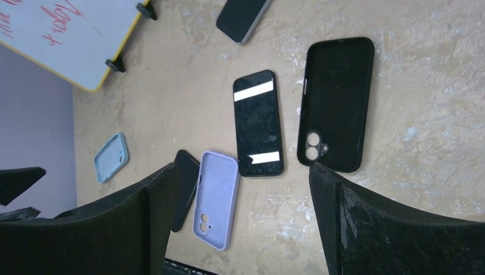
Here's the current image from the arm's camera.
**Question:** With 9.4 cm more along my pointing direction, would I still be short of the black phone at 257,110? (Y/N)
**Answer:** Y

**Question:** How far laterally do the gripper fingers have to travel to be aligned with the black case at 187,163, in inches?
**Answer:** 4.0 in to the left

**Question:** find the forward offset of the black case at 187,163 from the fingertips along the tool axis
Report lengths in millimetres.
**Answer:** about 161 mm

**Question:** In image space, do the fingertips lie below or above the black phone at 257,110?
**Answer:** below

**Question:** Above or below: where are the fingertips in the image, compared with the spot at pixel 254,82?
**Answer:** below

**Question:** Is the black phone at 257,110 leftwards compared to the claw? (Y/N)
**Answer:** N

